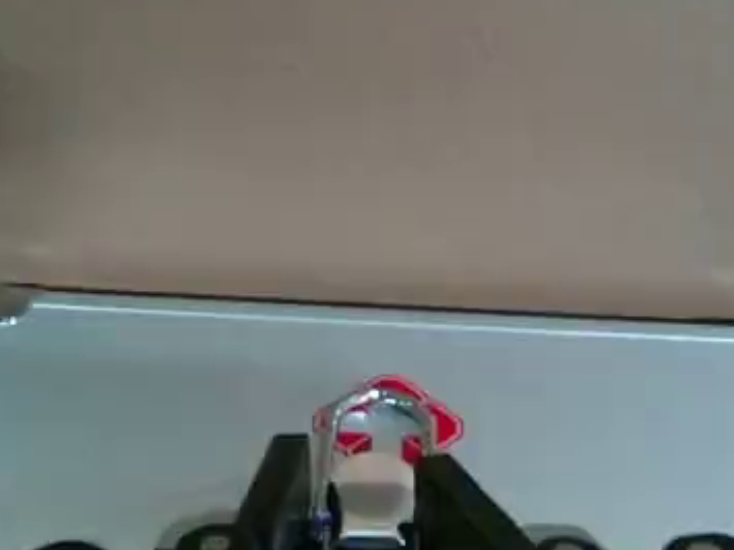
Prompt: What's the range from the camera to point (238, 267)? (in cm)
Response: 23.8 centimetres.

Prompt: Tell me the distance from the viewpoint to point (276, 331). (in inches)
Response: 8.9 inches.

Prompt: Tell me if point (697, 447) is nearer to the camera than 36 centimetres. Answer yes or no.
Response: Yes.

